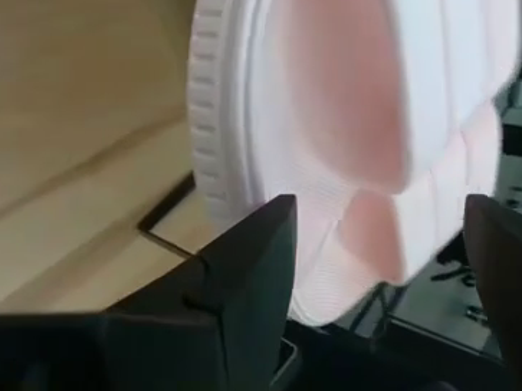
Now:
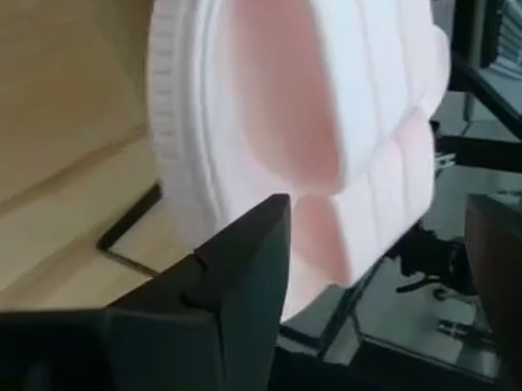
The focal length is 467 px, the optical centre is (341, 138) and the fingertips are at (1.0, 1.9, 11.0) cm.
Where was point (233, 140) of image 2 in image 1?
[282, 132]
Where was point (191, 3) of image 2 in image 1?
out of view
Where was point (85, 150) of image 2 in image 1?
[126, 131]
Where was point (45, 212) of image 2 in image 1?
[86, 193]
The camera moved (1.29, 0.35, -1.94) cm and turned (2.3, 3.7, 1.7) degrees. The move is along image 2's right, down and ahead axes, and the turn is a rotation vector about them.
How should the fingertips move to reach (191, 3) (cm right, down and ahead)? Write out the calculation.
Same point in image 1: out of view, so can't triangulate
Depth ≈ 14.9 cm
Right of the camera = (x - centre x) * depth / focal length = (191 - 341) * 14.9 / 467 = -4.8 cm
Down from the camera = (y - centre y) * depth / focal length = (3 - 138) * 14.9 / 467 = -4.3 cm
Offset = (right, down, depth) - fingertips = (-4.8, -4.3, 14.9) - (1.0, 1.9, 11.0) = (-5.8, -6.2, 3.9) cm
Would closing now pinch that exact spot? no
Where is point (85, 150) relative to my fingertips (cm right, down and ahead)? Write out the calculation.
Same point in image 1: (126, 131)
Lens distortion: small
Without the rotation = (126, 131) rotated by (-2.3, -3.7, -1.7) degrees = (88, 157)
Shift in y = 157 - 150 = 7 px, too small to triangulate
Depth ≈ 30.5 cm
Right of the camera ≈ -16.9 cm
Down from the camera ≈ 0.8 cm
Offset = (right, down, depth) - fingertips = (-16.9, 0.8, 30.5) - (1.0, 1.9, 11.0) = (-17.9, -1.1, 19.5) cm
Would closing now pinch that exact spot? no
